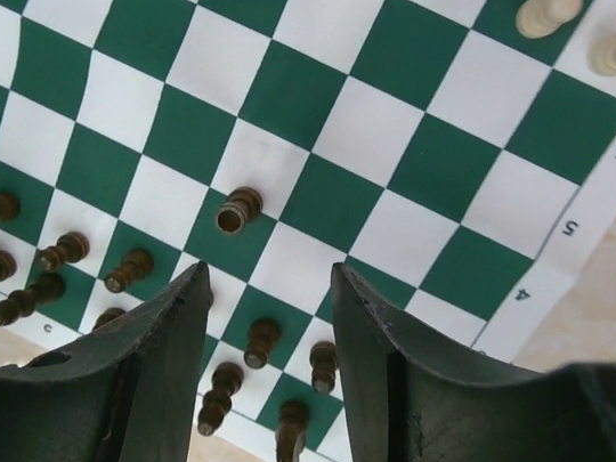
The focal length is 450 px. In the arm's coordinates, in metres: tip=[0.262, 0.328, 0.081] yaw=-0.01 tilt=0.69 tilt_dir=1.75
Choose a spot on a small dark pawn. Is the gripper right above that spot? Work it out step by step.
Small dark pawn: pixel (1, 208)
Going straight down, the gripper lands at: (294, 226)
Offset right in the picture: about -0.150 m
Offset up in the picture: about 0.005 m
Picture right, in the arm's axes = (cos(yaw), sin(yaw)) = (cos(-0.01), sin(-0.01)) = (1.000, -0.010)
Picture up, in the arm's axes = (-sin(yaw), cos(yaw)) = (0.010, 1.000)
Move = offset right * picture right + offset up * picture up = -0.150 * (1.000, -0.010) + 0.005 * (0.010, 1.000) = (-0.150, 0.007) m
New position = tip + move = (0.262, 0.328) + (-0.150, 0.007) = (0.112, 0.335) m
Distance to move = sqrt((-0.150)^2 + 0.007^2) = 0.150 m
Lined up (within 0.02 m)? 0.150 >= 0.02, so no
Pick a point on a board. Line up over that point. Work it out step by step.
Board: pixel (118, 80)
Going straight down, the gripper lands at: (294, 226)
Offset right in the picture: about -0.084 m
Offset up in the picture: about 0.068 m
Picture right, in the arm's axes = (cos(yaw), sin(yaw)) = (cos(-0.01), sin(-0.01)) = (1.000, -0.010)
Picture up, in the arm's axes = (-sin(yaw), cos(yaw)) = (0.010, 1.000)
Move = offset right * picture right + offset up * picture up = -0.084 * (1.000, -0.010) + 0.068 * (0.010, 1.000) = (-0.083, 0.069) m
New position = tip + move = (0.262, 0.328) + (-0.083, 0.069) = (0.179, 0.397) m
Distance to move = sqrt((-0.083)^2 + 0.069^2) = 0.108 m
Lined up before moving (within 0.02 m)? 0.108 >= 0.02, so no
